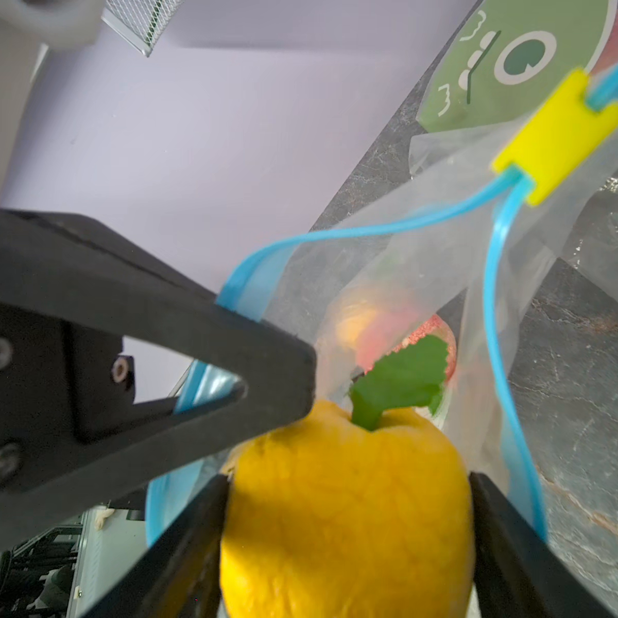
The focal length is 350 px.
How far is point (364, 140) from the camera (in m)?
0.580
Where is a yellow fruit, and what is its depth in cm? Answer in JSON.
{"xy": [347, 539], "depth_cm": 7.4}
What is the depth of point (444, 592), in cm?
7.4
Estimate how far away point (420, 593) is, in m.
0.072
